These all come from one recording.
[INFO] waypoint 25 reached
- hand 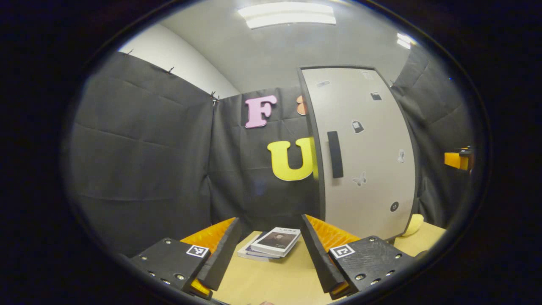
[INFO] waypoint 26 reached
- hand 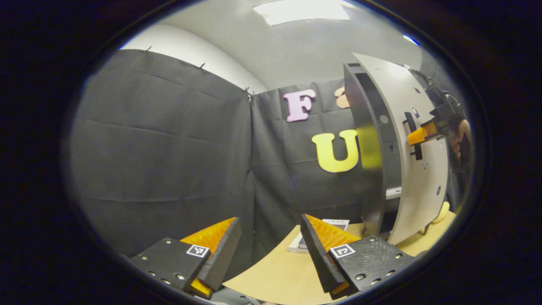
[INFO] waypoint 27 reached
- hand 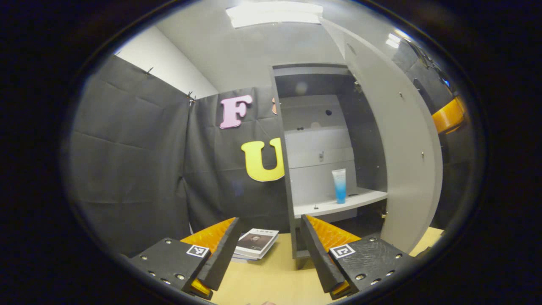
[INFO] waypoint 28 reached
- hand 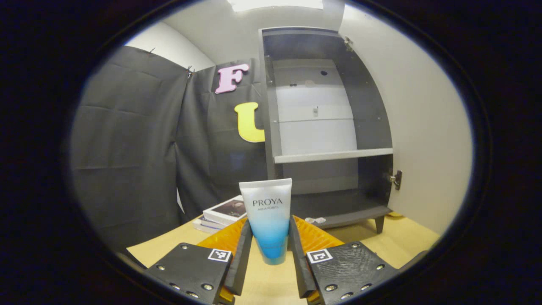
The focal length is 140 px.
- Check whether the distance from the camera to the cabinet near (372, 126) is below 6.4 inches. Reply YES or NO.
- NO.
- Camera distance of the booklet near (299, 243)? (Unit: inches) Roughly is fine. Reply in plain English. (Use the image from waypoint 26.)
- Roughly 20 inches from the viewpoint.
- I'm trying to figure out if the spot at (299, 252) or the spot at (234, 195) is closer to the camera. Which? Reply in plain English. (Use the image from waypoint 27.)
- The spot at (299, 252), by the look of it.
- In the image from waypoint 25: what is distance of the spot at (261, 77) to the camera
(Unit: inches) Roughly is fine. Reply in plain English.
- 91 inches or so.
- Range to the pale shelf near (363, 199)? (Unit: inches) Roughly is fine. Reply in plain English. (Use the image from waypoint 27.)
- Somewhere near 15 inches.
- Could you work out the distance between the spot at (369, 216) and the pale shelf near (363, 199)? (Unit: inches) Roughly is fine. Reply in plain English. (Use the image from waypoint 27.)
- Around 9 inches, point to point.
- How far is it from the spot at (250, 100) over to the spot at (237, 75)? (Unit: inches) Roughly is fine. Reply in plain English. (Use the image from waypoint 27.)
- Roughly 67 inches.
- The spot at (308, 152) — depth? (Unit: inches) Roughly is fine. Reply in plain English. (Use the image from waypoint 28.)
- Approximately 24 inches.
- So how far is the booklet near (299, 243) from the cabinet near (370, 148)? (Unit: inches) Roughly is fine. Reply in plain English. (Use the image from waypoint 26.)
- Best guess: 24 inches.
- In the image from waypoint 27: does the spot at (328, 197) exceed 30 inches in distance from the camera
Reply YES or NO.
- NO.
